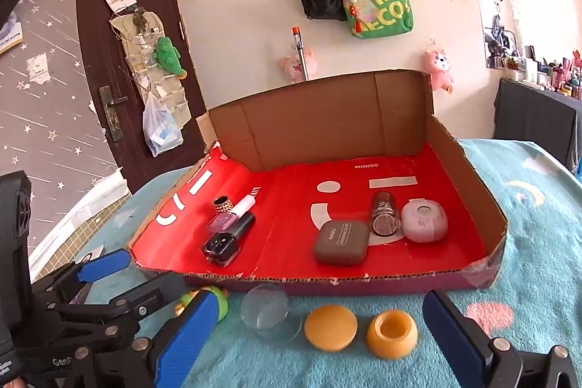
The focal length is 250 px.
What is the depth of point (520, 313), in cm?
14.0
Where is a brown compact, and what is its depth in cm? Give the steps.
Location: (342, 241)
Edge pixels: (316, 239), (368, 244)
Size in pixels = √((368 - 316)² + (244 - 239)²) = 52 px
True size ≈ 4.8 cm
Depth = focal length · true size / size in pixels = 250 · 4.8 / 52 = 23.1 cm
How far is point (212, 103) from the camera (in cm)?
136.7
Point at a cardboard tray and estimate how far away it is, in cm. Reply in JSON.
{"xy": [367, 132], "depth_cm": 35.9}
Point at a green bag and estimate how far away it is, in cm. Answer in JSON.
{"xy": [374, 20], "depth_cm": 86.6}
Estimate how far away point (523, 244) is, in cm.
19.2
